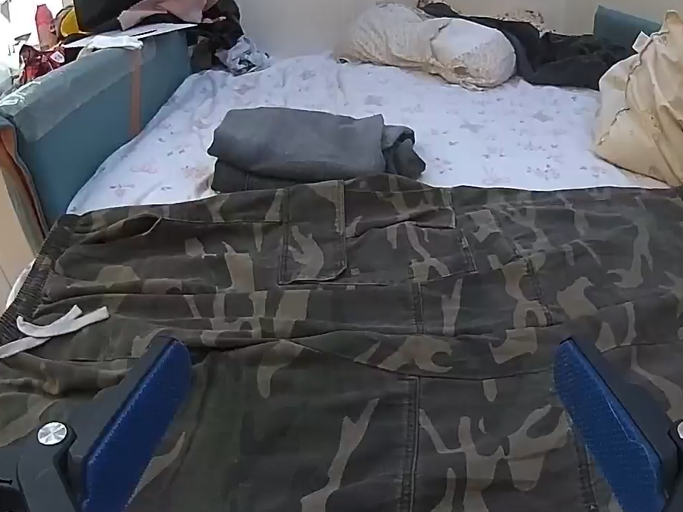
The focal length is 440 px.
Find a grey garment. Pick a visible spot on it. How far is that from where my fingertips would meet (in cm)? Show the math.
Where the fingertips would meet: at (377, 336), depth ≈ 12.9 cm
Grey garment: at (292, 144), depth ≈ 64.2 cm
Forward = object depth − fingertip depth = 64.2 − 12.9 = 51.3 cm
Right of the fingertips ≈ -12.2 cm
Down from the fingertips ≈ -14.2 cm
Straight-line distance = √(forward² + right² + down²) = √(51.3² + (-12.2)² + (-14.2)²) = 54.6 cm
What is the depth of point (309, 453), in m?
0.298
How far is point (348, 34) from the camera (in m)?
1.393
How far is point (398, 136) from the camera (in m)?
0.680
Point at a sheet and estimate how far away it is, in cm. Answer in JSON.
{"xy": [518, 134], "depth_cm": 82.5}
